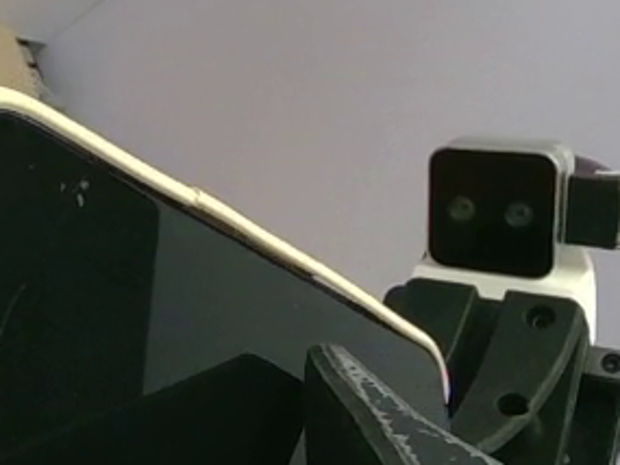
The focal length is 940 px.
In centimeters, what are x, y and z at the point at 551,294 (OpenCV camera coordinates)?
(7.3, 1.9, 30.4)

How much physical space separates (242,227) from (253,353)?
18mm

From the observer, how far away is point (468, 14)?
31.94 inches

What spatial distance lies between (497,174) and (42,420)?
0.231 metres

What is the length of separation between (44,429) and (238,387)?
38 millimetres

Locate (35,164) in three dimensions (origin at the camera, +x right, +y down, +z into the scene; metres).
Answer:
(-0.031, -0.008, 0.101)

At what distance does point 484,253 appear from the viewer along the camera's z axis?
0.317 metres

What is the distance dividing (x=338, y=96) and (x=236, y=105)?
0.351ft

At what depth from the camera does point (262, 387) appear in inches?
5.49

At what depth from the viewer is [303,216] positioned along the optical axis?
0.867m

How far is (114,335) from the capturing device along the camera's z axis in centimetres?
11.1

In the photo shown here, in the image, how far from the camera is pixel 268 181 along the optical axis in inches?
34.76

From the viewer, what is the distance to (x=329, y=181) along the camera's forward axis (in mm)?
857

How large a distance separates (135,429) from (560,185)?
21.6 centimetres

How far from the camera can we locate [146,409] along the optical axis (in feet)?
0.380

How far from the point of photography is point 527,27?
0.790 m

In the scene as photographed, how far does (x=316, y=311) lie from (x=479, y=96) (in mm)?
674

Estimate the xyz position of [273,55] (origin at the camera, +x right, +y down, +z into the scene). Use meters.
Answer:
(-0.038, -0.168, 0.888)
